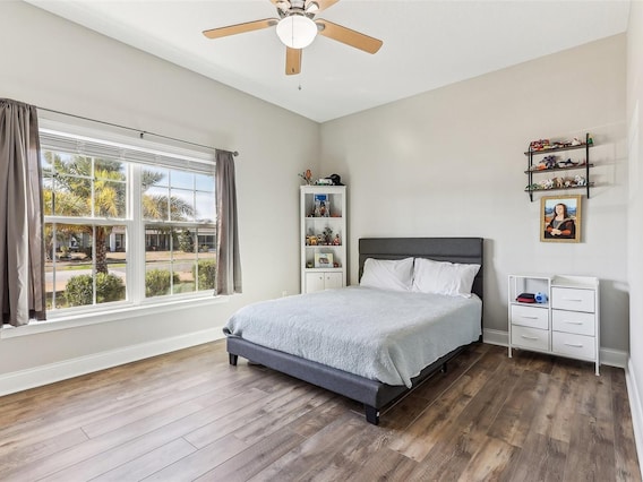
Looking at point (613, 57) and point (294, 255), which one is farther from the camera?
point (294, 255)

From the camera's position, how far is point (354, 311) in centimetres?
287

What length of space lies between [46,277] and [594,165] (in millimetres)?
4953

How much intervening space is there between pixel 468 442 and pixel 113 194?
11.5ft

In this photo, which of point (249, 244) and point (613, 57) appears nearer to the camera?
point (613, 57)

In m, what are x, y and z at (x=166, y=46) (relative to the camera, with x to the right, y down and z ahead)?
(-1.47, -1.84, 3.24)

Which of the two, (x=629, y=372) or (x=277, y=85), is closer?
(x=629, y=372)

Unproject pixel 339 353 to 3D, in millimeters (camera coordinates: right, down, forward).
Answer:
(121, 769, 2315)

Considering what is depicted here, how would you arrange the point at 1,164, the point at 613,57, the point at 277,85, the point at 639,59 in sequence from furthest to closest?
1. the point at 277,85
2. the point at 613,57
3. the point at 1,164
4. the point at 639,59

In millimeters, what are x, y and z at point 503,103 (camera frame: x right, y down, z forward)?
(1962, -1484, 3642)

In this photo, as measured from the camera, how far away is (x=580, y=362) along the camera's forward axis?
3077 millimetres

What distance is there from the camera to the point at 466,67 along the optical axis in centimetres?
359

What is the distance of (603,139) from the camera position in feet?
10.1

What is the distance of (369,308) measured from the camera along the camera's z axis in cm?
300

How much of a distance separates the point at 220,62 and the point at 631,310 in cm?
436

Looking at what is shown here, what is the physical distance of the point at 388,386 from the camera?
2136 millimetres

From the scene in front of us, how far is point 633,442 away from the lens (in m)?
1.87

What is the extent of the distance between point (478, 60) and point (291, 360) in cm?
342

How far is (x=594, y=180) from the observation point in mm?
3107

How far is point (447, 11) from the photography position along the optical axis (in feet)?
8.79

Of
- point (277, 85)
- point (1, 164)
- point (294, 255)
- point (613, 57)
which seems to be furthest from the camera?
point (294, 255)

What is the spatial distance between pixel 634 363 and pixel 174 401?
332cm

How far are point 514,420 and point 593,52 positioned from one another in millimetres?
3304
